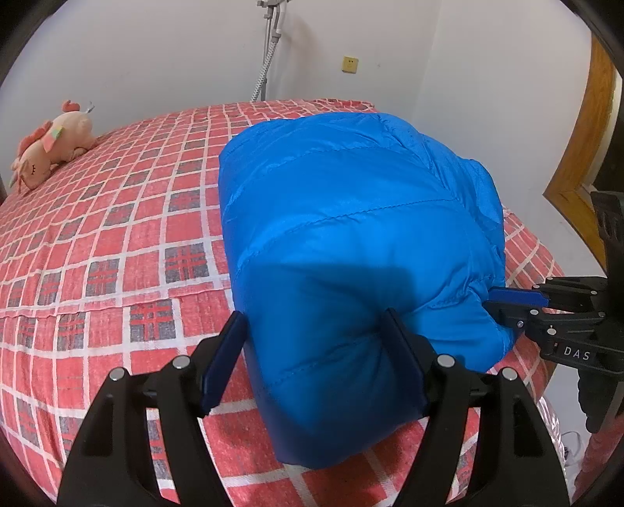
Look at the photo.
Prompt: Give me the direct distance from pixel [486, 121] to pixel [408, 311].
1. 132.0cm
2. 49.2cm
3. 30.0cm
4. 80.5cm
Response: 1.

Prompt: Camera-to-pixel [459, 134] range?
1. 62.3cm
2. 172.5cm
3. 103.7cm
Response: 3.

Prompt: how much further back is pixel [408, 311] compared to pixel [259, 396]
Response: 2.2cm

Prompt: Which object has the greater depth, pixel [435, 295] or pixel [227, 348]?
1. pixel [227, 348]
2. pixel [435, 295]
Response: 2.

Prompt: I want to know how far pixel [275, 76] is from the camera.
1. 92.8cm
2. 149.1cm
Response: 1.

